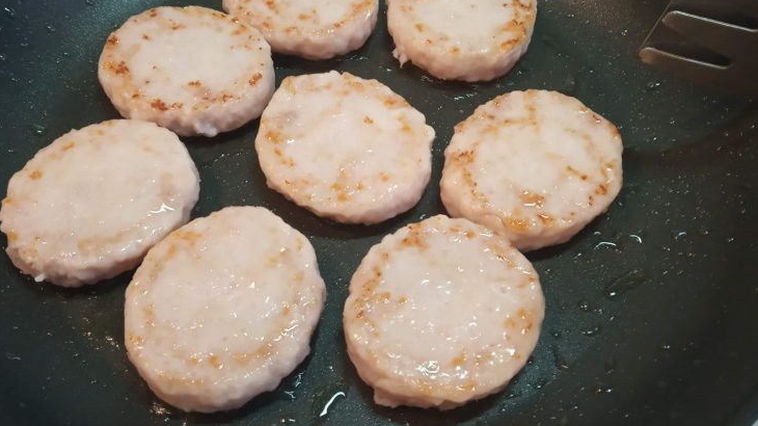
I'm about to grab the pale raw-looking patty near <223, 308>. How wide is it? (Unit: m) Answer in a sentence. To grasp the pale raw-looking patty near <223, 308>, the gripper must open about 0.067 meters.
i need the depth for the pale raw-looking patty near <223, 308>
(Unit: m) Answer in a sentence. The pale raw-looking patty near <223, 308> appears at a camera distance of 0.321 meters.
